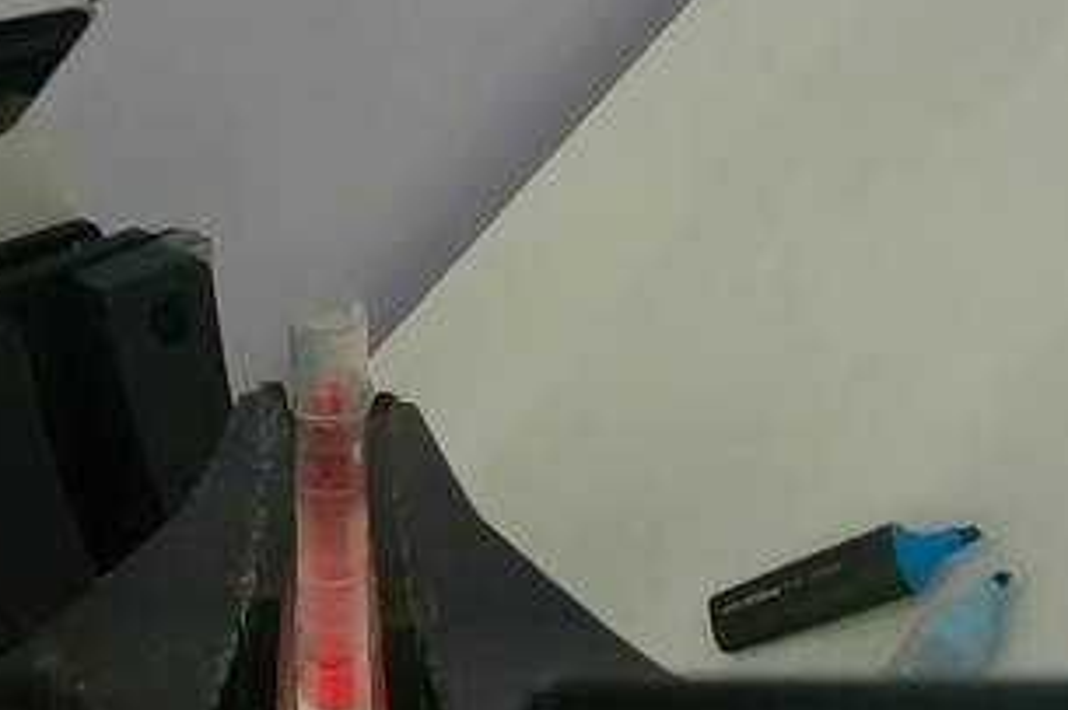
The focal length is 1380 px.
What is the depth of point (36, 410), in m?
0.198
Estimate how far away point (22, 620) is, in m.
0.194
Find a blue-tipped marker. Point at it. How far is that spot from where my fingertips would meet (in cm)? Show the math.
Where the fingertips would meet: at (333, 435), depth ~ 14.9 cm
Blue-tipped marker: at (884, 564), depth ~ 46.6 cm
Ahead = object depth - fingertip depth = 46.6 - 14.9 = 31.7 cm
Right of the fingertips ~ 18.4 cm
Down from the fingertips ~ 8.6 cm
Straight-line distance = sqrt(ahead**2 + right**2 + down**2) = sqrt(31.7**2 + 18.4**2 + 8.6**2) = 37.6 cm
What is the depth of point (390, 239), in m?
0.796
